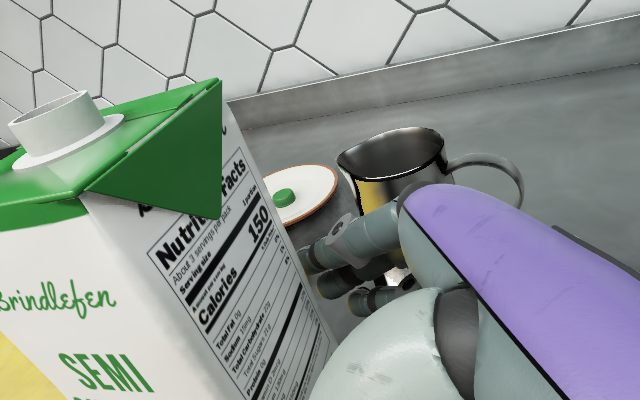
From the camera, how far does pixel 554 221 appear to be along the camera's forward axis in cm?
35.9

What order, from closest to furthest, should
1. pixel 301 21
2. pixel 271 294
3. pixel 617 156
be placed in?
pixel 271 294, pixel 617 156, pixel 301 21

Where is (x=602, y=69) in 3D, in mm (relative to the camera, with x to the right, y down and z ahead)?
(354, -164, 557)

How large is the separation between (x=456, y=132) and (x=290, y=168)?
0.214 metres

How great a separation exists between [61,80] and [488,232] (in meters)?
1.082

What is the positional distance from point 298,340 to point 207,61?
2.354ft

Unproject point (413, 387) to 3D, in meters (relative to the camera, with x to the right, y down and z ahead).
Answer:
(0.016, 0.032, 0.076)

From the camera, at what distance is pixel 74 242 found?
9.7 cm

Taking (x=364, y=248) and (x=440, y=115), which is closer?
(x=364, y=248)

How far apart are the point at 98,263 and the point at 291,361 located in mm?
82

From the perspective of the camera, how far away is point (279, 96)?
0.754 m

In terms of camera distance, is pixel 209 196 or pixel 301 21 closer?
pixel 209 196

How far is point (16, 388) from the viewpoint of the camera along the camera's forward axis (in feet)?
1.265

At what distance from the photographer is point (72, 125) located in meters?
0.116

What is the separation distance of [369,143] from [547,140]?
9.24 inches

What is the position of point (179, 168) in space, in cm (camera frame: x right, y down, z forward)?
(-3.6, -0.8, 11.5)

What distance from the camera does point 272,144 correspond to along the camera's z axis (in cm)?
71.5

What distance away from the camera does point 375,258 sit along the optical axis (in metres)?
0.185

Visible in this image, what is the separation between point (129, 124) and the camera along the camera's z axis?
0.400 ft

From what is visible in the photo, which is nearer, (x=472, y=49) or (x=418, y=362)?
(x=418, y=362)

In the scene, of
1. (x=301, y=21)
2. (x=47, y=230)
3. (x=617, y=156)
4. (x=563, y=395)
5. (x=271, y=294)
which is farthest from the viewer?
(x=301, y=21)

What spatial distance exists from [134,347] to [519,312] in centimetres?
9.4

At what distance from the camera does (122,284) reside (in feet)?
0.331
